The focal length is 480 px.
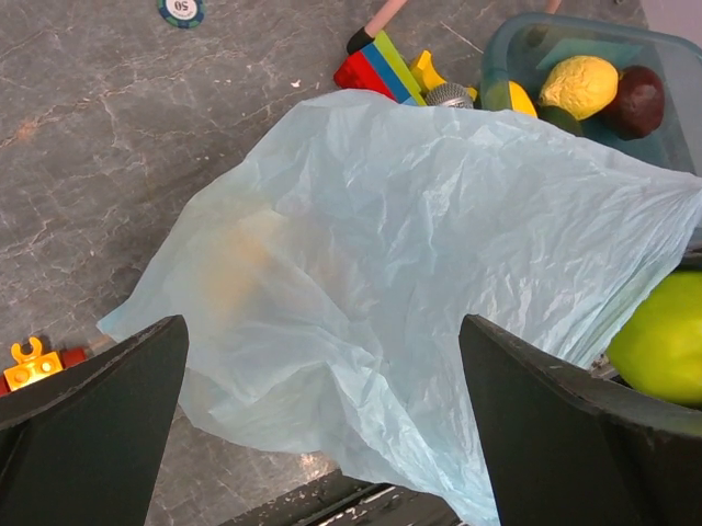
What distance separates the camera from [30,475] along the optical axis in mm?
67

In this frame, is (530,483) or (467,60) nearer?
(530,483)

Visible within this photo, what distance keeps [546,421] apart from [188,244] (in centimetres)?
24.9

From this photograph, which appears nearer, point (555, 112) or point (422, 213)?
point (422, 213)

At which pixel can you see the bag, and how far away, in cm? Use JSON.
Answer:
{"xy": [339, 230], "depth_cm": 29.7}

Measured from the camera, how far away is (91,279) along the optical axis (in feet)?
1.144

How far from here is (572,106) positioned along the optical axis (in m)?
0.542

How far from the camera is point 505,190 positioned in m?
0.269

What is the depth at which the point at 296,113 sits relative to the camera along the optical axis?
340mm

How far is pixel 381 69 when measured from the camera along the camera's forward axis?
458 mm

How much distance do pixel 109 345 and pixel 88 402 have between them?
296 millimetres

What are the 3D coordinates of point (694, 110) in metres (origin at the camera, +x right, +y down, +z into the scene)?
(0.438, -0.196, 0.623)

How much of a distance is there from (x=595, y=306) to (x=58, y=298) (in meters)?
0.348

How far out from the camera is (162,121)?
0.391 metres

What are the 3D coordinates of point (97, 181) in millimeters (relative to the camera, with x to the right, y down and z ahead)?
(-199, -64, 361)

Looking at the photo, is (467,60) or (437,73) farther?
(467,60)

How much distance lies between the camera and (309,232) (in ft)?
0.984

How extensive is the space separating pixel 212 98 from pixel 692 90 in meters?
0.596
